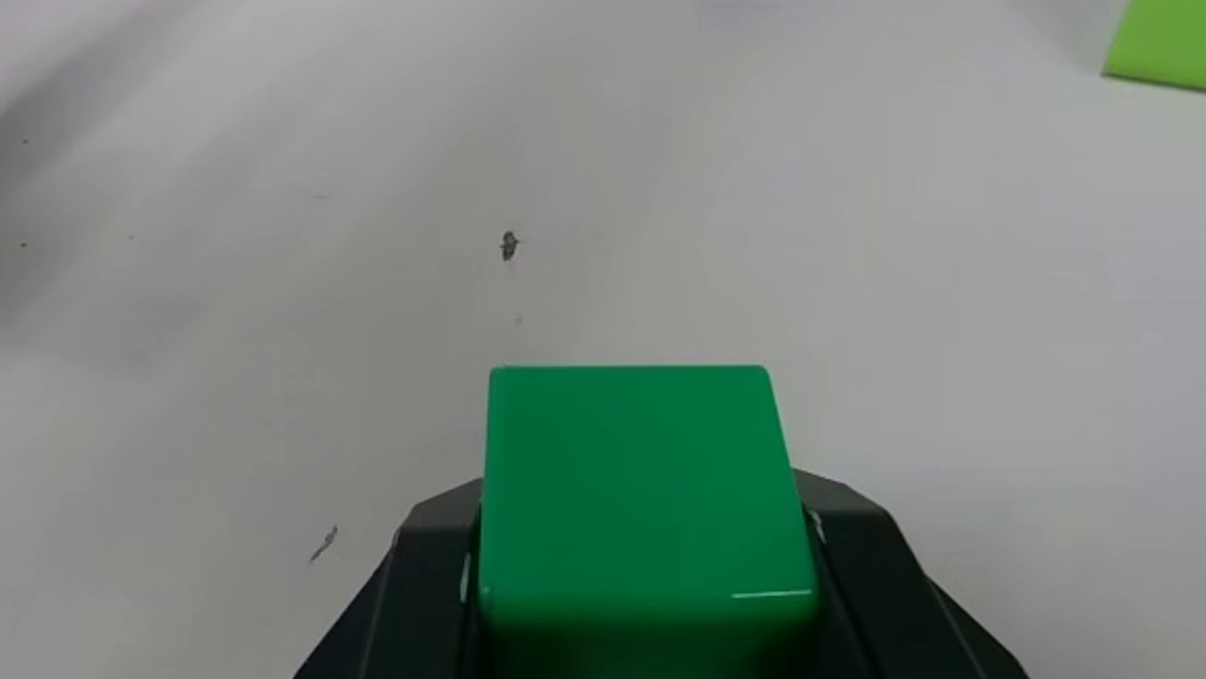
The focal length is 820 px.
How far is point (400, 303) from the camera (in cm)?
14.2
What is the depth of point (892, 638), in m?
0.06
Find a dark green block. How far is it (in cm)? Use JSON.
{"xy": [636, 500], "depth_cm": 7.3}
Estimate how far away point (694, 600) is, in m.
0.07
